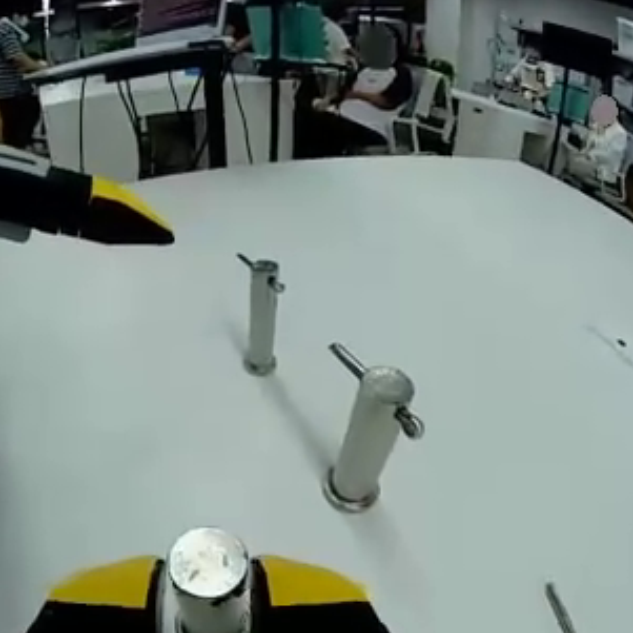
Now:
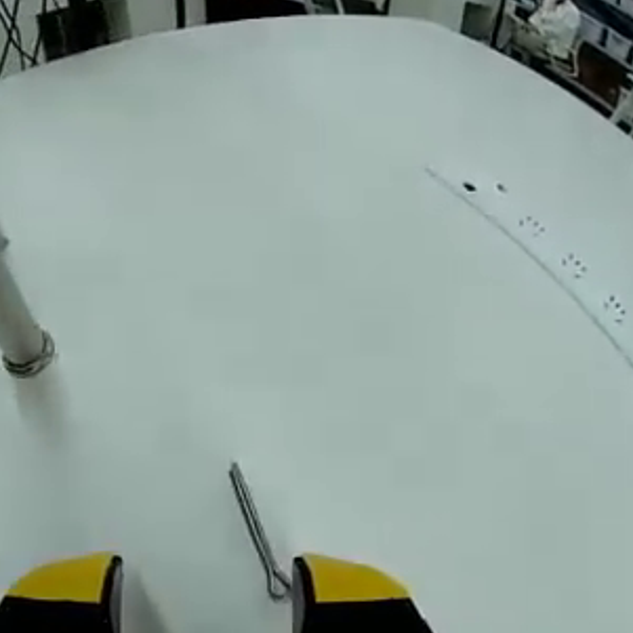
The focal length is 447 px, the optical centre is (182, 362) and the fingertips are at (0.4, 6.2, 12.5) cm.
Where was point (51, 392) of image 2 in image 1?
[380, 526]
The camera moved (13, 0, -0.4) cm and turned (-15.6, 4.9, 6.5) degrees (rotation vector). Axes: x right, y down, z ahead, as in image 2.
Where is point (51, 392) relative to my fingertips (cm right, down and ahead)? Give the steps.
Match in image 1: (380, 526)
Lens distortion: too large to triangulate
Depth by eye ≈ 18.6 cm
Right of the camera ≈ -5.6 cm
Down from the camera ≈ 1.3 cm
Offset = (right, down, depth) − fingertips = (-5.6, 1.3, 18.6) − (0.4, 6.2, 12.5) = (-6.0, -4.9, 6.1) cm
Between the fingers? no
